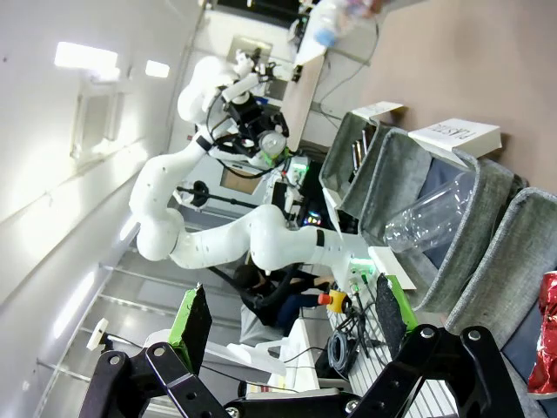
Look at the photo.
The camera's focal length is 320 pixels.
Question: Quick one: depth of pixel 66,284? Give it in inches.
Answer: around 110.7 inches

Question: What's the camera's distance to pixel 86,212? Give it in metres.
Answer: around 3.042 metres

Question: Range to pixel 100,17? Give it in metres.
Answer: around 2.231 metres

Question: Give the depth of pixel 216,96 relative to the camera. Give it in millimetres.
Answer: around 677 millimetres

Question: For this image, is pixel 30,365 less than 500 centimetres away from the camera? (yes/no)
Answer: yes

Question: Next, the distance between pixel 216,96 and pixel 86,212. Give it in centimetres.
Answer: around 307.8 centimetres

